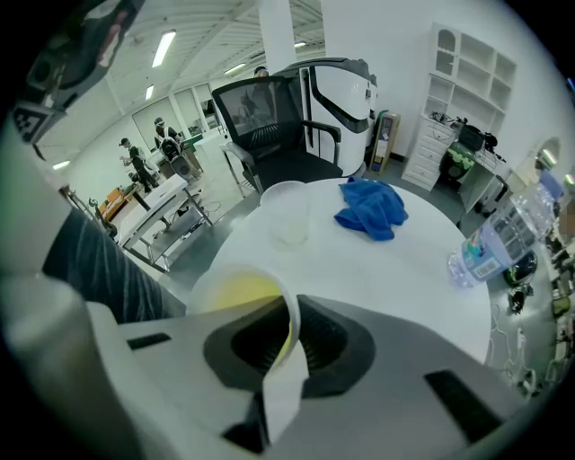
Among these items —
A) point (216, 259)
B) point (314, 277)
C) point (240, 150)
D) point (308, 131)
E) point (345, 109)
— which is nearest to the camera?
point (314, 277)

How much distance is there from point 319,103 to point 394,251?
3.094 ft

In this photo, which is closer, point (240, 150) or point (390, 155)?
point (240, 150)

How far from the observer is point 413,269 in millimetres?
153

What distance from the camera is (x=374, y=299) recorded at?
0.464ft

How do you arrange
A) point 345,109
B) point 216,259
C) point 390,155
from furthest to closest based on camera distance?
1. point 390,155
2. point 345,109
3. point 216,259

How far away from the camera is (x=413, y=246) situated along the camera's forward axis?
0.174m

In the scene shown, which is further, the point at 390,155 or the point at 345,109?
the point at 390,155

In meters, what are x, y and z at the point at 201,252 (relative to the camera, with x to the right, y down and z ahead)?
(-0.831, 0.210, 1.069)

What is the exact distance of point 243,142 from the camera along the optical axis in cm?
67.5

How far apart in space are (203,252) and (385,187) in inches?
52.18

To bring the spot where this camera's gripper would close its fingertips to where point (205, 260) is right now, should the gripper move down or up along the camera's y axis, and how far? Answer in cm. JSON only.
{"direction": "down", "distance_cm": 21.5}

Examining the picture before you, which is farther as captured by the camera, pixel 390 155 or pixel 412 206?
pixel 390 155

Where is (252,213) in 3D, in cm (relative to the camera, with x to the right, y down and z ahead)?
(-8.4, -3.1, 26.2)

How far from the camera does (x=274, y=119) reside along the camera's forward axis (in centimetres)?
70.5

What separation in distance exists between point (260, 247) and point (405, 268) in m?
0.220

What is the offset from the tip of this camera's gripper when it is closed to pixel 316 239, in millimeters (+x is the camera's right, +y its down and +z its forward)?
(42, -36, 100)

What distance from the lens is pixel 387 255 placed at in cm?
17.3

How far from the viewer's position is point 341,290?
0.155 meters

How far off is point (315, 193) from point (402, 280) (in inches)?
8.50

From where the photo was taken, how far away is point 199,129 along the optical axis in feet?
13.841

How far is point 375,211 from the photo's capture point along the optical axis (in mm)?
179

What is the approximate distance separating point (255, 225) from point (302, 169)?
0.624 metres

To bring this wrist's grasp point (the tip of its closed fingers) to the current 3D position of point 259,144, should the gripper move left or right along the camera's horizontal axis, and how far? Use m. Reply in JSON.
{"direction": "left", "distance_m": 0.209}

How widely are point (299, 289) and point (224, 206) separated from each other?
1845 mm

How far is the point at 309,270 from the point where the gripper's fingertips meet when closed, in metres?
0.077

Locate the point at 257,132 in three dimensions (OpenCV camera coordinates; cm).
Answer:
(-21.9, -57.6, 69.3)
